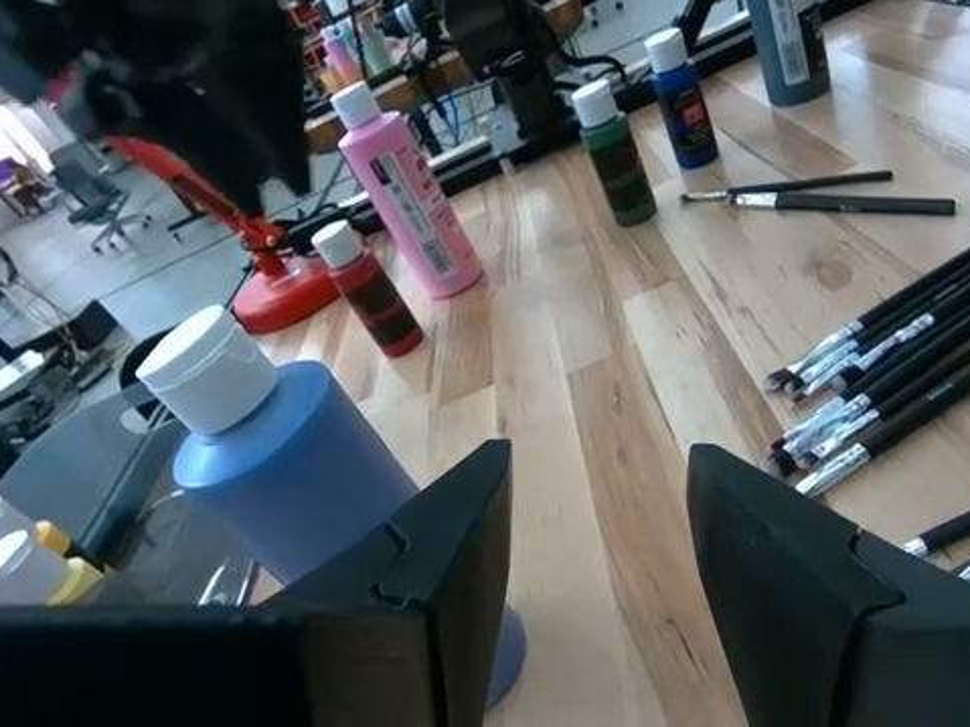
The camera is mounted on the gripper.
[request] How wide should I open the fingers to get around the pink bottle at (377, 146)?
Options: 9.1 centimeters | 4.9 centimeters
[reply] 4.9 centimeters
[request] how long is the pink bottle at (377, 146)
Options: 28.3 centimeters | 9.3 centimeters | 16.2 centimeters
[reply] 16.2 centimeters
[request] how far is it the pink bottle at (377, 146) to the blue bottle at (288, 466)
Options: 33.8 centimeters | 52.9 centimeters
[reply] 33.8 centimeters
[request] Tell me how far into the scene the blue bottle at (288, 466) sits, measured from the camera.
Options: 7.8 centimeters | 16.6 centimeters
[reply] 16.6 centimeters
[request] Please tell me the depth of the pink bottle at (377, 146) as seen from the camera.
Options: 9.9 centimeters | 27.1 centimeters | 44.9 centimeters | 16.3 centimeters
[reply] 44.9 centimeters
